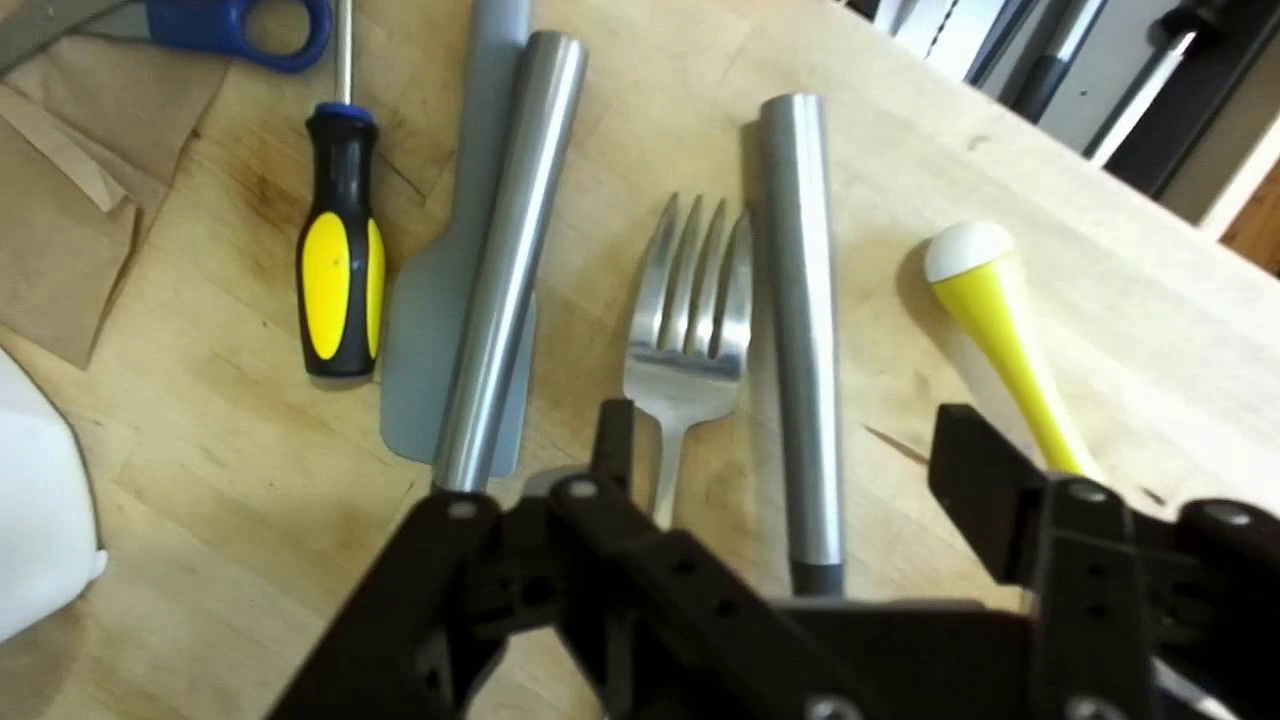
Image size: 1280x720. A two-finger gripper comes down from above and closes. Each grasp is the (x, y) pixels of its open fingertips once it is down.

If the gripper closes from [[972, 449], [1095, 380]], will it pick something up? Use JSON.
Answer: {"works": true}

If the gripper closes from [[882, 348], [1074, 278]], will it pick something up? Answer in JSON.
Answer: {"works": true}

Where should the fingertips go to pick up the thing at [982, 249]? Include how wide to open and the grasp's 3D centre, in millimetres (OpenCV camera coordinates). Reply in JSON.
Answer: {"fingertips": [[944, 374], [1052, 329]], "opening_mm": 39, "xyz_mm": [124, -4, 256]}

